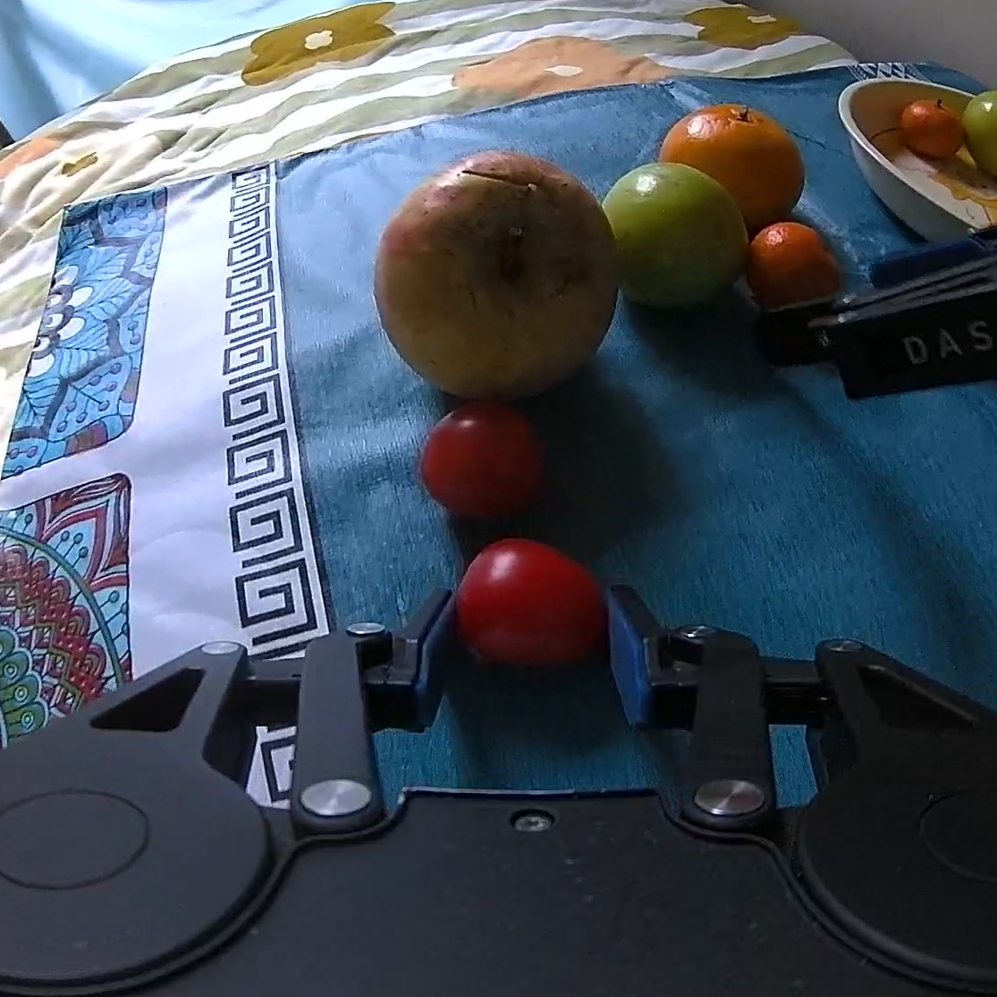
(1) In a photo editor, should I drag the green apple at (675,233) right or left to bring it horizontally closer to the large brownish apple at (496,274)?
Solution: left
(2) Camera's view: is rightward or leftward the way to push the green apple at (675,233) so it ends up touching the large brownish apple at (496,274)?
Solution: leftward
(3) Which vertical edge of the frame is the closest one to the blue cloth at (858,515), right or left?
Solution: right
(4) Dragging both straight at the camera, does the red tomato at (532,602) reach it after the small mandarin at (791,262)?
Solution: no
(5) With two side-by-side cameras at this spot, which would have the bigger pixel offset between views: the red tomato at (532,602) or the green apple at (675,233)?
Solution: the red tomato
